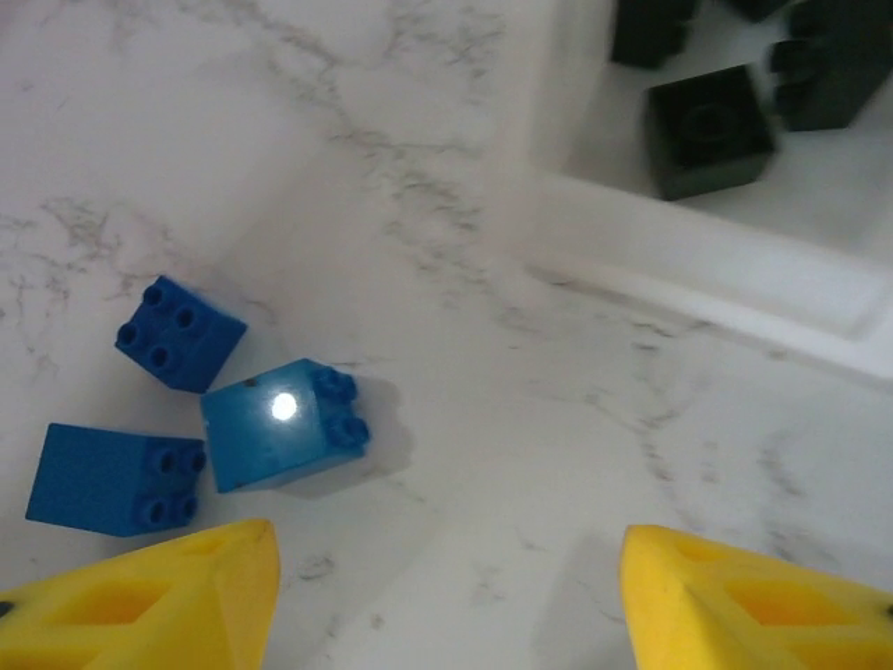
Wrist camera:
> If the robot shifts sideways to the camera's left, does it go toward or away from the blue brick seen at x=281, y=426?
toward
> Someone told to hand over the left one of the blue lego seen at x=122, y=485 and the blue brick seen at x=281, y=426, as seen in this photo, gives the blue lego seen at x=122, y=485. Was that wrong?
no
